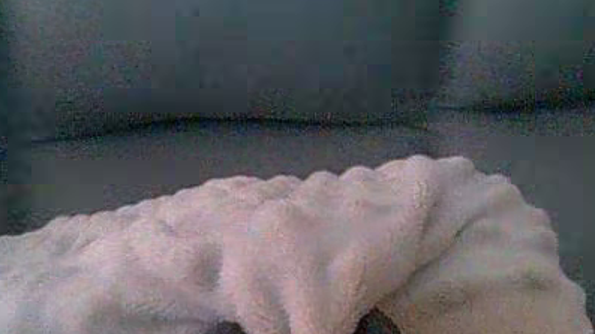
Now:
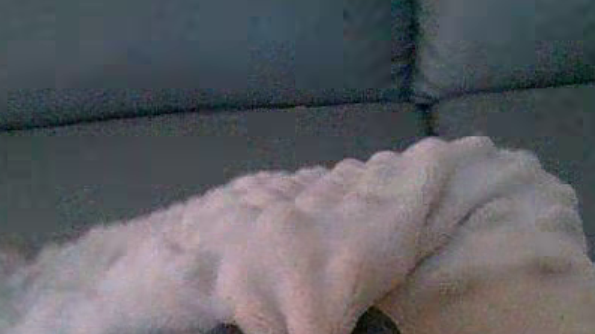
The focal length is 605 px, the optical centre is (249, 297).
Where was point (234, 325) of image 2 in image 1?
moved
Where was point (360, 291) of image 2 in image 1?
moved
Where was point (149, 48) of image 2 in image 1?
hidden
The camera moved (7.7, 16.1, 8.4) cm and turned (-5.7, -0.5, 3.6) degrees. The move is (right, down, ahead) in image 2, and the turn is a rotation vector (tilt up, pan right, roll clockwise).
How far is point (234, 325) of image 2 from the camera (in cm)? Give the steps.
In image 1: it moved, so can't triangulate
Depth by eye ≈ 8.9 cm
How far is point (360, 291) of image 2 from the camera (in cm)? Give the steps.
In image 1: it moved, so can't triangulate
Depth by eye ≈ 9.2 cm
